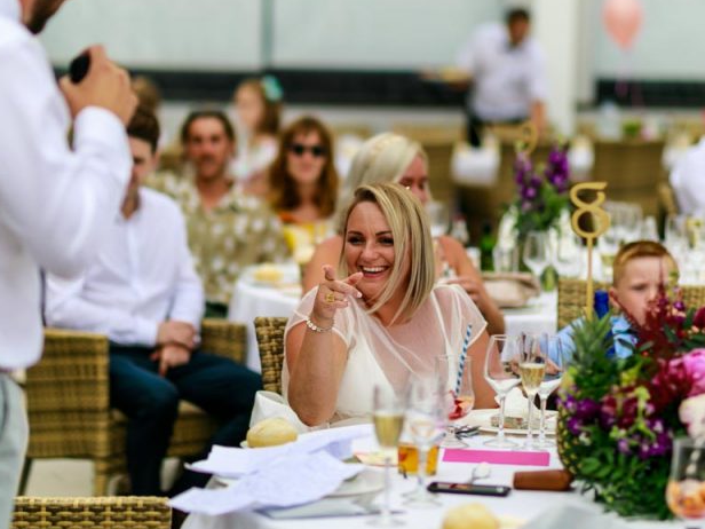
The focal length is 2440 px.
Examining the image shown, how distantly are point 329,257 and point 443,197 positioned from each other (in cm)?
917

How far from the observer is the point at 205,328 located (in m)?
8.31

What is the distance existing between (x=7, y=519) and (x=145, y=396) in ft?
13.1

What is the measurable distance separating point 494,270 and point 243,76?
11.9m

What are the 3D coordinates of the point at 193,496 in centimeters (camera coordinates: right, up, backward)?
(-27, -39, -409)

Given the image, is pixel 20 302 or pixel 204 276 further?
pixel 204 276

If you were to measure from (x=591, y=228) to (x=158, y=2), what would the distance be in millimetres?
10958

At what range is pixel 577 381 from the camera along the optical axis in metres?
4.12

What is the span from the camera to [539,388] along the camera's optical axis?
475cm

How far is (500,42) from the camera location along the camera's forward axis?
20.0 m

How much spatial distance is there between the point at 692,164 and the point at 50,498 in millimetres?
7710

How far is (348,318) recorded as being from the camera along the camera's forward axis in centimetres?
564

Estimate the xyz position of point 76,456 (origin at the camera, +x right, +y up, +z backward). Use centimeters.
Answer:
(-86, -60, -764)

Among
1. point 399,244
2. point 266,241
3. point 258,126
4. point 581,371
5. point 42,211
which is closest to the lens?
point 42,211

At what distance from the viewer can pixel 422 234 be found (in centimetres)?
577

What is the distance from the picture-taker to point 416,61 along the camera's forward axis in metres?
21.2

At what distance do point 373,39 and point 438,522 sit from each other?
1731 cm

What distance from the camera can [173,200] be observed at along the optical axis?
29.1 feet

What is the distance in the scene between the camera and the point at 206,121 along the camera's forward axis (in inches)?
403

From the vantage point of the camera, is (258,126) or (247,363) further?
(258,126)

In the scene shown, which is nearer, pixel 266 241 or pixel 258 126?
pixel 266 241

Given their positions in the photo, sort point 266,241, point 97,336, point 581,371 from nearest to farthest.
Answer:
point 581,371
point 97,336
point 266,241

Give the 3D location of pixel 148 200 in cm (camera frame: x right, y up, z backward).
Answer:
(-70, 22, -833)
